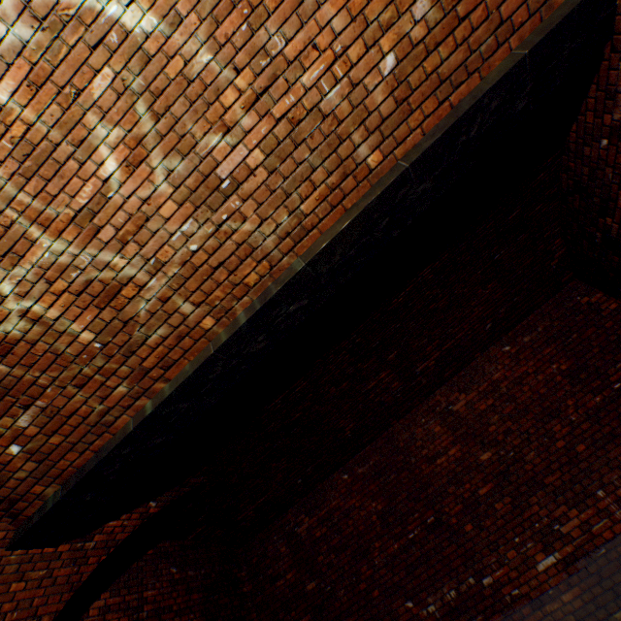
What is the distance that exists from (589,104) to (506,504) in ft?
18.5

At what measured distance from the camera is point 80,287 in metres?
2.60

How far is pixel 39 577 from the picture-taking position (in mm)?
3846

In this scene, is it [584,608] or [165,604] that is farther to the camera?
[165,604]

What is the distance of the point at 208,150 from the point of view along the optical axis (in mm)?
2379

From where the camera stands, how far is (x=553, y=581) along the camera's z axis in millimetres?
4406

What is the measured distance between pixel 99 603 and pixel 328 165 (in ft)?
22.9

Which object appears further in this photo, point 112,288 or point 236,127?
point 112,288

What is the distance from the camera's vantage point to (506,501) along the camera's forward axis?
5.07 metres

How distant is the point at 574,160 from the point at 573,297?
2913 millimetres

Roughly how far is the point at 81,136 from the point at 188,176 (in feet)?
2.26

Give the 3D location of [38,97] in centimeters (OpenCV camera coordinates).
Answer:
(-168, -131, 191)

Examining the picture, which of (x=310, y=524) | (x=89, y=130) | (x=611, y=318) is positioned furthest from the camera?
(x=310, y=524)

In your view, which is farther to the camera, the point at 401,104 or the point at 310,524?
the point at 310,524

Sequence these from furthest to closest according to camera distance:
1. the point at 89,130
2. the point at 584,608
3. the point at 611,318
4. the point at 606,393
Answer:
the point at 611,318
the point at 606,393
the point at 584,608
the point at 89,130

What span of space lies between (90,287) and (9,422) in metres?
1.71

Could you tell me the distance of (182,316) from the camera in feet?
9.78

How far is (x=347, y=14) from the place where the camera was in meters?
2.21

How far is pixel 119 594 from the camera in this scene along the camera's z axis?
16.5 ft

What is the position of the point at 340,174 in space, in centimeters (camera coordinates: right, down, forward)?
(26, -120, 274)

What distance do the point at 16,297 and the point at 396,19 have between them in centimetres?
364

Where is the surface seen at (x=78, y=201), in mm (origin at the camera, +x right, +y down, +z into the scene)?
(-1710, -803, 2285)

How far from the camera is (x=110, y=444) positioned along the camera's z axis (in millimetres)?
3377
